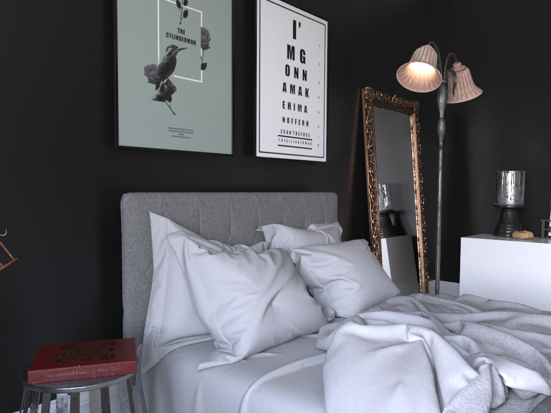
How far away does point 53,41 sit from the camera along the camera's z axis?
7.11 feet

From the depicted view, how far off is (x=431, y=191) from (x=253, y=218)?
2.89m

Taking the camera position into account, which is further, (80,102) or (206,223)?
(206,223)

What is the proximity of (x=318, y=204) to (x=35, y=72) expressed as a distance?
197 centimetres

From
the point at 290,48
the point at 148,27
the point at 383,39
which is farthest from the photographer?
the point at 383,39

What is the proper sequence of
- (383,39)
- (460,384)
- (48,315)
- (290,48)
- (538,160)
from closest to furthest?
(460,384), (48,315), (290,48), (383,39), (538,160)

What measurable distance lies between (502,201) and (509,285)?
825 mm

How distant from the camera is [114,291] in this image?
2.44 metres

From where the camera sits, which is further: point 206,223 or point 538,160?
point 538,160

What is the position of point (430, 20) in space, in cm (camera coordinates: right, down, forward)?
(162, -204, 497)

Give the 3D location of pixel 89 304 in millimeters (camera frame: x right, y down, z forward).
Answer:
(-914, 436, 2346)

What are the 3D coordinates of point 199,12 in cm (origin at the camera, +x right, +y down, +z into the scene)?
(-43, -116, 270)

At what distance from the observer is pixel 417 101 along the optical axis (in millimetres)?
4820

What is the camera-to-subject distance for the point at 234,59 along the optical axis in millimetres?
2903

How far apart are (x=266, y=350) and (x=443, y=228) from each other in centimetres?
361

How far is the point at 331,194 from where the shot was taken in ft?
11.7

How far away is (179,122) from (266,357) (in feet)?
4.44

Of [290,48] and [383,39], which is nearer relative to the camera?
[290,48]

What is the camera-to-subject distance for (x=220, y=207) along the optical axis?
8.96 feet

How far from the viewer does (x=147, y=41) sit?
247 cm

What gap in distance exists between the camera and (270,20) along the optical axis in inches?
123

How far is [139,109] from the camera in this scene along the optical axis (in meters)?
2.45

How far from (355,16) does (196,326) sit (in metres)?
2.94
